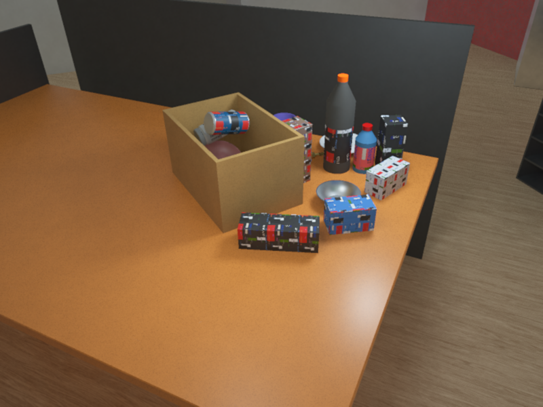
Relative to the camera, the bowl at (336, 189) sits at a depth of 1.38 m.
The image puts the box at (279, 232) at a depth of 1.14 m.
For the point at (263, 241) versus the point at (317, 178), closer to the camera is the point at (263, 241).
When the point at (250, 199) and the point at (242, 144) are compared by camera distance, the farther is the point at (242, 144).
